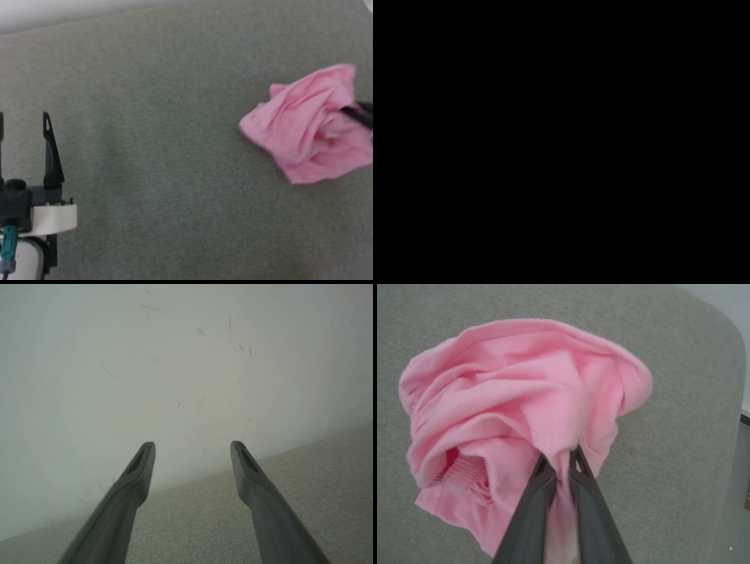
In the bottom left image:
Taking depth into account, the surface at (202, 486) and the scuffed pale wall at (146, 361) are 24.3 cm apart.
The surface at (116, 389) lies at roughly 35.0 cm from the camera.
Measured from the camera, the farther of the surface at (266, 409) and the scuffed pale wall at (146, 361) is the surface at (266, 409).
